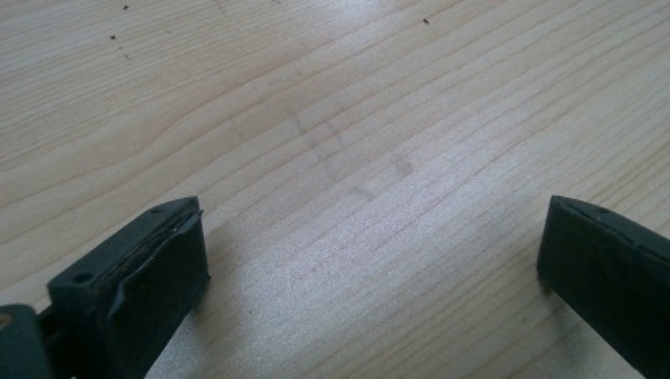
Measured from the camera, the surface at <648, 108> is 121 mm away.
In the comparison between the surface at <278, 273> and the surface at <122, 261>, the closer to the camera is the surface at <122, 261>.
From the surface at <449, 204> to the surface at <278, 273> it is 56 mm.
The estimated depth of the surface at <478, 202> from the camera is 107 mm.
